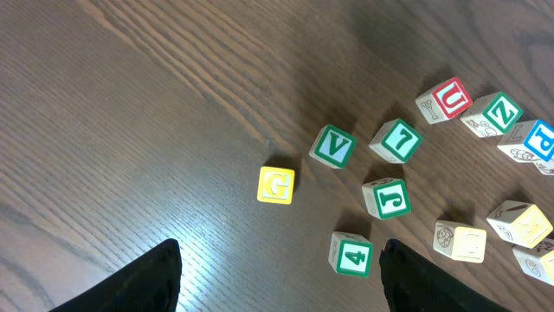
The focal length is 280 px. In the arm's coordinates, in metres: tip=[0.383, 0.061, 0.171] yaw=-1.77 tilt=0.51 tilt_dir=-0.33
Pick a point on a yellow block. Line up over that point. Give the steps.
Yellow block: at (275, 185)
Where the gripper would land: (264, 204)
Gap right in the image: about 0.009 m
Gap up in the image: about 0.017 m
Image right, in the arm's axes = (cos(yaw), sin(yaw)) = (cos(-1.77), sin(-1.77)) = (-0.198, -0.980)
Image up, in the arm's axes = (-sin(yaw), cos(yaw)) = (0.980, -0.198)
Move = gap right * image right + gap up * image up = 0.009 * (-0.198, -0.980) + 0.017 * (0.980, -0.198) = (0.015, -0.012) m
Target = tip + move = (0.383, 0.061) + (0.015, -0.012) = (0.398, 0.049) m
Length of the move = sqrt(0.015^2 + (-0.012)^2) = 0.019 m
Lined up before the move (within 0.02 m)? 0.019 < 0.02, so yes
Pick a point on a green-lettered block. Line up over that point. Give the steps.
Green-lettered block: at (333, 146)
Where the gripper would land: (264, 204)
Gap right in the image: about 0.060 m
Gap up in the image: about 0.052 m
Image right, in the arm's axes = (cos(yaw), sin(yaw)) = (cos(-1.77), sin(-1.77)) = (-0.198, -0.980)
Image up, in the arm's axes = (-sin(yaw), cos(yaw)) = (0.980, -0.198)
Move = gap right * image right + gap up * image up = 0.060 * (-0.198, -0.980) + 0.052 * (0.980, -0.198) = (0.039, -0.069) m
Target = tip + move = (0.383, 0.061) + (0.039, -0.069) = (0.422, -0.008) m
Length of the move = sqrt(0.039^2 + (-0.069)^2) = 0.079 m
Lined up before the move (within 0.02 m)? 0.079 >= 0.02, so no
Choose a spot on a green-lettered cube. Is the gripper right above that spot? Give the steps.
Green-lettered cube: at (351, 250)
Where the gripper would land: (264, 204)
Gap right in the image: about 0.076 m
Gap up in the image: about -0.040 m
Image right, in the arm's axes = (cos(yaw), sin(yaw)) = (cos(-1.77), sin(-1.77)) = (-0.198, -0.980)
Image up, in the arm's axes = (-sin(yaw), cos(yaw)) = (0.980, -0.198)
Move = gap right * image right + gap up * image up = 0.076 * (-0.198, -0.980) + (-0.040) * (0.980, -0.198) = (-0.054, -0.067) m
Target = tip + move = (0.383, 0.061) + (-0.054, -0.067) = (0.329, -0.006) m
Length of the move = sqrt((-0.054)^2 + (-0.067)^2) = 0.086 m
Lined up (within 0.02 m)? 0.086 >= 0.02, so no
